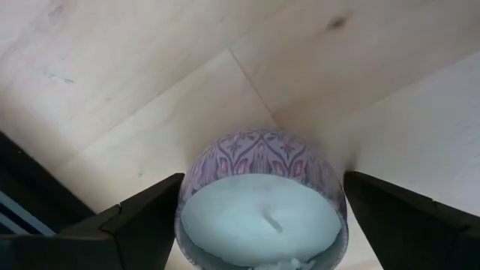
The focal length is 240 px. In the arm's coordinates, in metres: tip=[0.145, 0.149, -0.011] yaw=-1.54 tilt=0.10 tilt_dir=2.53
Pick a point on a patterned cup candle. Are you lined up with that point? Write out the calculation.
Patterned cup candle: at (262, 202)
Where the gripper would land: (264, 179)
Offset right in the picture ≈ -0.001 m
Offset up in the picture ≈ 0.007 m (as if seen from straight overhead; perspective puts the point's pixel below the landing spot)
Picture right, in the arm's axes = (cos(yaw), sin(yaw)) = (cos(-1.54), sin(-1.54)) = (0.031, -1.000)
Picture up, in the arm's axes = (-sin(yaw), cos(yaw)) = (1.000, 0.031)
Move = offset right × picture right + offset up × picture up = -0.001 × (0.031, -1.000) + 0.007 × (1.000, 0.031) = (0.007, 0.001) m
Goal = tip + move = (0.145, 0.149) + (0.007, 0.001) = (0.152, 0.150) m
Length of the move = √(0.007² + 0.001²) = 0.007 m
Lined up (within 0.02 m)? 0.007 < 0.02, so yes
